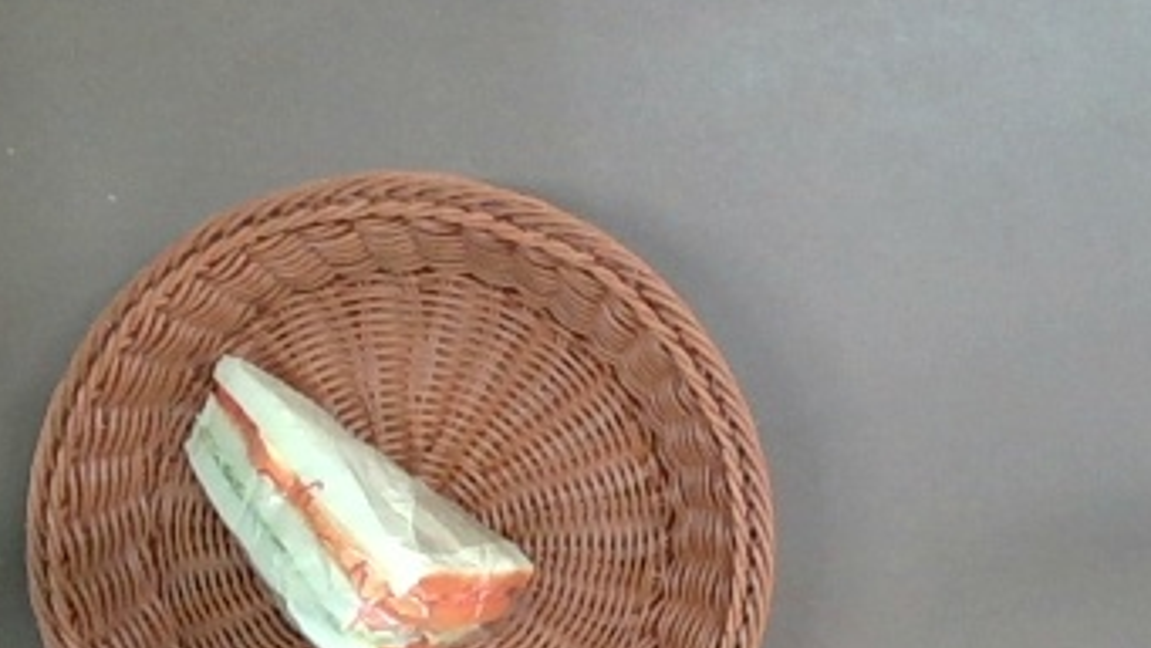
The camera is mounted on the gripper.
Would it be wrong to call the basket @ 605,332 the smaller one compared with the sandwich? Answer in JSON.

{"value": "yes"}

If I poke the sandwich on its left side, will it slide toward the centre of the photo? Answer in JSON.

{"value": "yes"}

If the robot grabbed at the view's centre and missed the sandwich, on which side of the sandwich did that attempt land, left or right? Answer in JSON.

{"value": "right"}

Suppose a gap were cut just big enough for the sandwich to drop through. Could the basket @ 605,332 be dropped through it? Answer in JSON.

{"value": "no"}

